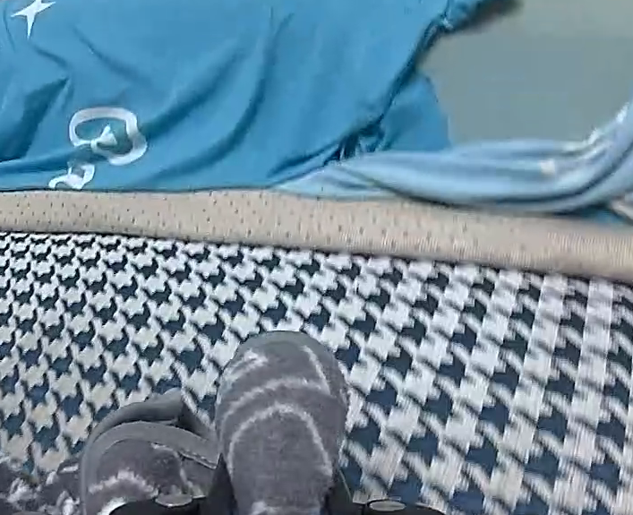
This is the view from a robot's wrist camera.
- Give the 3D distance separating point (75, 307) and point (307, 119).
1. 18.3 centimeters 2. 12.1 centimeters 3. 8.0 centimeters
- 1
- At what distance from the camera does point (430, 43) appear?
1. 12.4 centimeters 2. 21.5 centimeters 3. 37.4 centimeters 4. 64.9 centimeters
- 3
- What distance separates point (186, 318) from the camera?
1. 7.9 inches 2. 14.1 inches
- 2
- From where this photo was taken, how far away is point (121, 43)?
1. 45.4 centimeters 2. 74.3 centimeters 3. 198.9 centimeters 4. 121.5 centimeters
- 1
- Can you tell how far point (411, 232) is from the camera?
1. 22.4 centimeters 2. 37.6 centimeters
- 2
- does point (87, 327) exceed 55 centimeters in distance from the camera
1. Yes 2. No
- 2
